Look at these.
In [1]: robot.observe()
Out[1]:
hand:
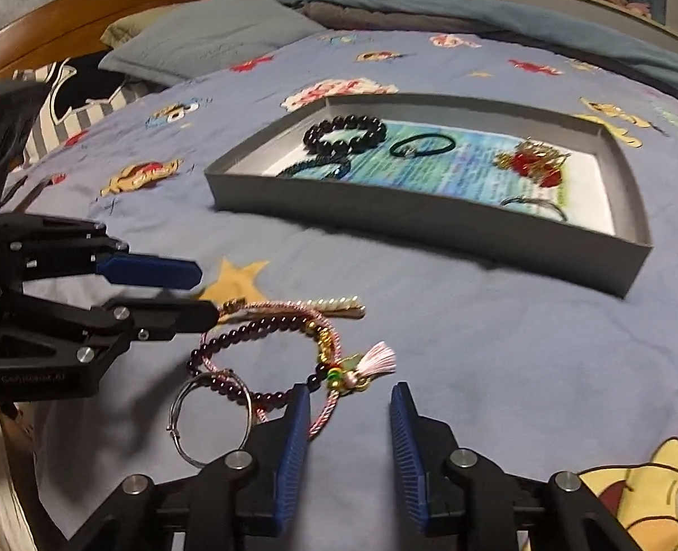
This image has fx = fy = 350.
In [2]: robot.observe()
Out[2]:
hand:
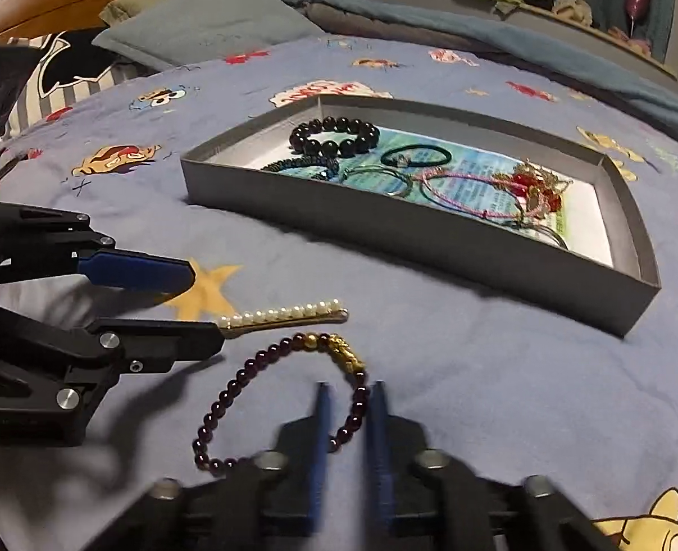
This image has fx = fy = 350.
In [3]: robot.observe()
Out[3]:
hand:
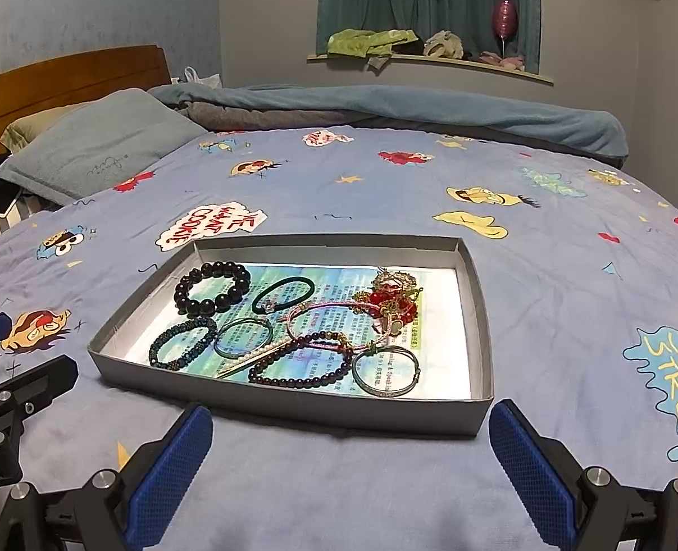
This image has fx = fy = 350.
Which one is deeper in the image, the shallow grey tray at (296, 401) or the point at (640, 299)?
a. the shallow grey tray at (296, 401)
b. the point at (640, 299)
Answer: b
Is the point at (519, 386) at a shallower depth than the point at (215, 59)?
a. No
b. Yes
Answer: b
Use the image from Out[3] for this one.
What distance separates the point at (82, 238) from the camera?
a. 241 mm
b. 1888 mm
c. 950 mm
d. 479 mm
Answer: d
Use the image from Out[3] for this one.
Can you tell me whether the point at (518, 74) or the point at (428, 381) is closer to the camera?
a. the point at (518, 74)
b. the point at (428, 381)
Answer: b
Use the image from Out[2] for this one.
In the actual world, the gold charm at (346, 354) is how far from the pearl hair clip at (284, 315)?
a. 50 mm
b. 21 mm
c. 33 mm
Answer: c
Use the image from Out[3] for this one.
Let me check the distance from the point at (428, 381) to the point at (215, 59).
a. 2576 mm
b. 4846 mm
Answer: a
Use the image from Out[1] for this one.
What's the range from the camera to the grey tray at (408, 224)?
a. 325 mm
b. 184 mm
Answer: b
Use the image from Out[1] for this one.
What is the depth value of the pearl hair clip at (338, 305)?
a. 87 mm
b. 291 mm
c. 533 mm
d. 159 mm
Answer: d
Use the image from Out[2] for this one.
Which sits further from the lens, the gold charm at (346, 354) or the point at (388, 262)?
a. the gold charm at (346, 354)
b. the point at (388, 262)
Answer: b
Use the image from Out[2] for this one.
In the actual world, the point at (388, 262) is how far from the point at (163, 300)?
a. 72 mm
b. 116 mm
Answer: b
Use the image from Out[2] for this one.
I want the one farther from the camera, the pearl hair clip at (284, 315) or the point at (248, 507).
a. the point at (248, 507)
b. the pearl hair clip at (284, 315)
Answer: b
